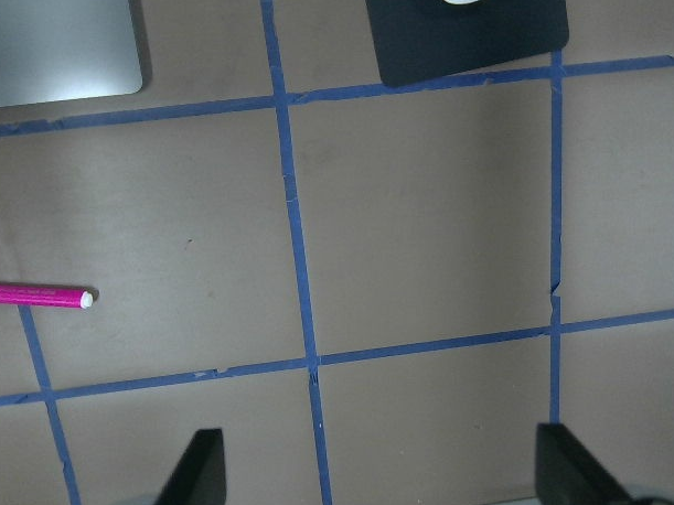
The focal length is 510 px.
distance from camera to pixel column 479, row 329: 49.2 cm
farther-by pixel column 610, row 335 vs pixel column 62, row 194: 7.3 cm
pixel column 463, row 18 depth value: 42.0 cm
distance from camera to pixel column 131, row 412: 48.5 cm
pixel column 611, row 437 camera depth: 53.4 cm
